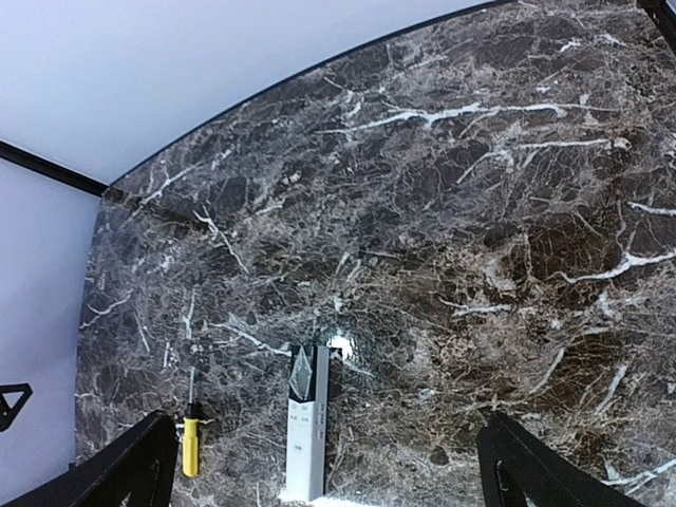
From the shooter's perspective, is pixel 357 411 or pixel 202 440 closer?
pixel 357 411

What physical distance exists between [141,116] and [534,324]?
0.694m

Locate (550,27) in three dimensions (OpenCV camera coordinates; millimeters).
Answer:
(239, -242, 284)

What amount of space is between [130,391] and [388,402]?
45.4 centimetres

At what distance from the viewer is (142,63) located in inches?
18.29

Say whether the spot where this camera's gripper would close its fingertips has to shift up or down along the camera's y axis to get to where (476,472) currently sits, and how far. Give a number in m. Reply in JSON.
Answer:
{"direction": "down", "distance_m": 0.120}

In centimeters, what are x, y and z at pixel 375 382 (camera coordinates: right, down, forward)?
(4.2, 11.3, 30.3)

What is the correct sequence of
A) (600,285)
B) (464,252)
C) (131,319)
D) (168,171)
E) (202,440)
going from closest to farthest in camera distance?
(600,285)
(464,252)
(202,440)
(131,319)
(168,171)

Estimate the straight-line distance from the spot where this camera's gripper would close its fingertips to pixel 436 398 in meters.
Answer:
0.209

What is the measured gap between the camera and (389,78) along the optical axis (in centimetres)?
38.3

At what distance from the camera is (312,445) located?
294 mm

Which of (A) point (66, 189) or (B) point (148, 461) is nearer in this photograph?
(B) point (148, 461)

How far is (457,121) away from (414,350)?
0.219 m

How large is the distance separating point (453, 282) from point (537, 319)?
0.252 ft

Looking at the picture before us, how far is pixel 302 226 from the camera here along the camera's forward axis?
395 millimetres

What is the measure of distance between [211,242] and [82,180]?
1.961 ft

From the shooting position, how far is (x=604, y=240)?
226 millimetres

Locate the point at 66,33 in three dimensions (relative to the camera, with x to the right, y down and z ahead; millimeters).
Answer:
(-394, -332, 374)

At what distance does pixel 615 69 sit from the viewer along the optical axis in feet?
0.785

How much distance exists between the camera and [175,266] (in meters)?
0.513

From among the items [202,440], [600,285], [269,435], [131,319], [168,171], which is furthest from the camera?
[168,171]

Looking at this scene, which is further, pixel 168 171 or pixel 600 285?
pixel 168 171

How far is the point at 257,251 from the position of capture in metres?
0.423

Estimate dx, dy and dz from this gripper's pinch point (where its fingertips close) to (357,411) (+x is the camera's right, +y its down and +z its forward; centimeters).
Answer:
(2.6, 8.9, 21.1)

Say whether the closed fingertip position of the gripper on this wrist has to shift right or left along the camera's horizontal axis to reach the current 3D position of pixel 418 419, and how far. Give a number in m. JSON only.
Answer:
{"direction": "right", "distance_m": 0.075}

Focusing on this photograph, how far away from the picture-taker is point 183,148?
0.602 metres

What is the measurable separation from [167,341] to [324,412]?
11.30 inches
